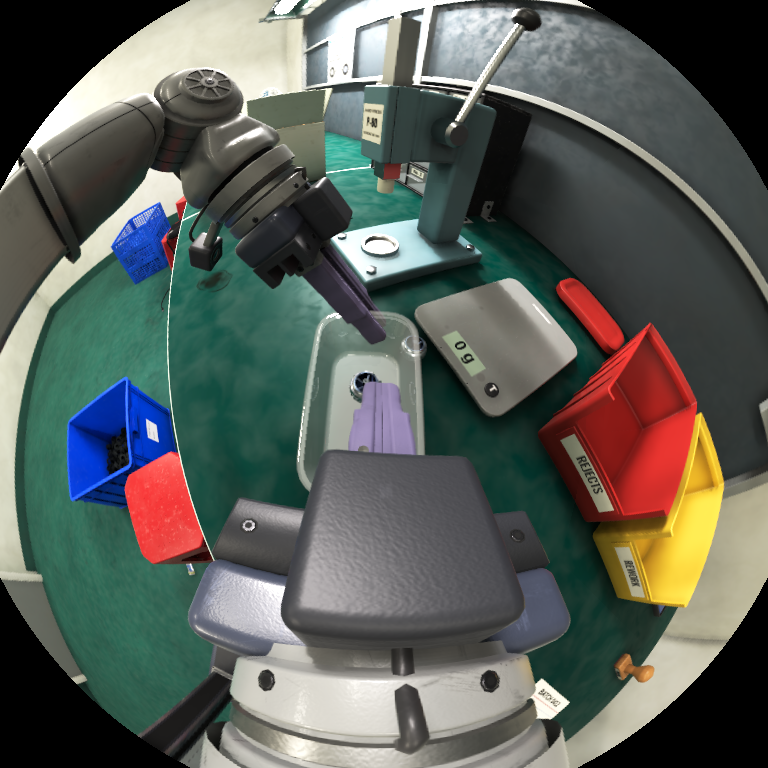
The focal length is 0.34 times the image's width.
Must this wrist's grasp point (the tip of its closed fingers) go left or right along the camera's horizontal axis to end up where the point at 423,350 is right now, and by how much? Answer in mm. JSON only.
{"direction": "right", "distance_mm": 47}

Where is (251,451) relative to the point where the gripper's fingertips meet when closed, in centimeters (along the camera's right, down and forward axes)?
(-13.6, 6.4, 7.1)

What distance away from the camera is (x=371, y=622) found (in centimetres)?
2.0

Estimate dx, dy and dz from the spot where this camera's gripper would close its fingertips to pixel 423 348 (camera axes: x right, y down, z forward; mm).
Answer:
(47, -47, 120)

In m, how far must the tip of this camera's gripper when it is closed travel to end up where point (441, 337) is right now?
0.162

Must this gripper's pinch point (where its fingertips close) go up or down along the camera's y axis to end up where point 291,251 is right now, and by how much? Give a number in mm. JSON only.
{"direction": "up", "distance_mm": 84}

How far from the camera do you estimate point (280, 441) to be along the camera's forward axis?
248 millimetres

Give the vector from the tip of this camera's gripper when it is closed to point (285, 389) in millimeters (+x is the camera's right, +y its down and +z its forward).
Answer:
(-107, -1, 105)

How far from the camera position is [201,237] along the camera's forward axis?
0.154 m

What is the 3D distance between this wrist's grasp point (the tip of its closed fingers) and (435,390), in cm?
13.4

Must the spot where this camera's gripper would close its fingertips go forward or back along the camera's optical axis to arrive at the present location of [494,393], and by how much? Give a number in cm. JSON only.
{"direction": "forward", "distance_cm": 10.1}

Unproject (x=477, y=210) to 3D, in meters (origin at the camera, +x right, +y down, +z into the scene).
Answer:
(0.222, -0.412, 0.492)

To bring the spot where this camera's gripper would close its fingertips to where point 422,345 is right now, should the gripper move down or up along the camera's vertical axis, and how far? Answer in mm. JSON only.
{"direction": "up", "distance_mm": 51}

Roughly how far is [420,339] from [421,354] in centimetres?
1.9

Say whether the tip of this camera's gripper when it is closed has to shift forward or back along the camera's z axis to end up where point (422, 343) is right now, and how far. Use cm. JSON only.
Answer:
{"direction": "forward", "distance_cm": 12.4}

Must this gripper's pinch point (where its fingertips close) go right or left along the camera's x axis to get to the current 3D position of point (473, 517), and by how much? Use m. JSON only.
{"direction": "right", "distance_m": 0.016}

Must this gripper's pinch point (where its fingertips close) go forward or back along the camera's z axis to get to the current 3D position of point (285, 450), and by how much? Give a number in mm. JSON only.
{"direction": "forward", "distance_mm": 75}

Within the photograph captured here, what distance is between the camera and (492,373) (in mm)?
284
